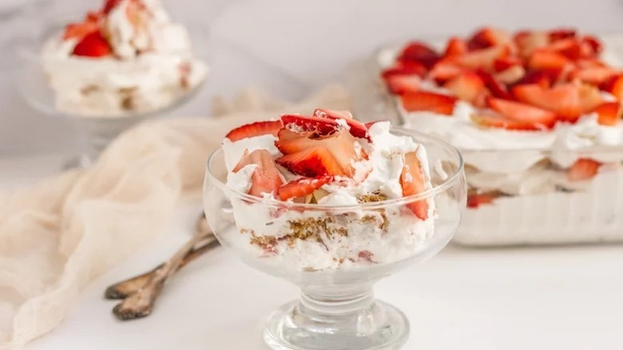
Q: Find the depth of the glass rim at pixel (359, 205).
A: ~56.6 centimeters
Q: Do you know how wide the parfait glass at pixel (82, 119) is?
A: ~9.6 centimeters
Q: open gripper how much for the layered dessert at pixel (327, 191)?
A: ~8.4 centimeters
Q: real length of the glass rim at pixel (359, 205)?
A: ~9.7 centimeters
Q: So which is further, the strawberry slice on top at pixel (321, 155) or the parfait glass at pixel (82, 119)?
A: the parfait glass
Q: The strawberry slice on top at pixel (321, 155) — real length?
A: ~3.6 centimeters
